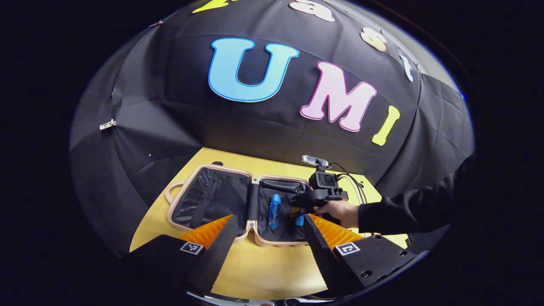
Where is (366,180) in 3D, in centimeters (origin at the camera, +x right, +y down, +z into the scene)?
(68.5, 20.3, 78.8)

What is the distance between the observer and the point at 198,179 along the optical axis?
1.399 feet

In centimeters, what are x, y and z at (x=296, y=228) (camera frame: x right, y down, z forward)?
(8.0, 26.4, 36.9)

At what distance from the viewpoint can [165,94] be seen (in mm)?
390

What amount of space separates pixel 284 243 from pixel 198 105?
24.37 inches

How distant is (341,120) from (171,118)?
30.86 inches

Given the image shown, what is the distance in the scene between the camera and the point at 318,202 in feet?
0.959

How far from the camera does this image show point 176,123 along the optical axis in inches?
19.69

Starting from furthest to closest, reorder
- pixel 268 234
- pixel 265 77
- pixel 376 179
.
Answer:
pixel 376 179 → pixel 265 77 → pixel 268 234

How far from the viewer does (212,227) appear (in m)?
0.110

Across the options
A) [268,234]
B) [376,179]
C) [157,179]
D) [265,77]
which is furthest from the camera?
[376,179]

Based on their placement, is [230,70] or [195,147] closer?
[230,70]

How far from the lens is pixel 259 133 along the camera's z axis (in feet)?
1.918

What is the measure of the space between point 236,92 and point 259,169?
416 millimetres

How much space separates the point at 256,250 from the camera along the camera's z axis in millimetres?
283

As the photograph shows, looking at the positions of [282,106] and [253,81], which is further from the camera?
[282,106]

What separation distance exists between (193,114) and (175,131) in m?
0.144

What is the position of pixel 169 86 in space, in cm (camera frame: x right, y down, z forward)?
(-42.1, -32.1, 37.1)

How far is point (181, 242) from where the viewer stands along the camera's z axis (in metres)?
0.068

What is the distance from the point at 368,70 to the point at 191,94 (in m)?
0.796

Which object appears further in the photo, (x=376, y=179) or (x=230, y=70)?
(x=376, y=179)

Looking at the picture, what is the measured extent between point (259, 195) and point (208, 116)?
41.7cm

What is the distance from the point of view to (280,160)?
701 mm
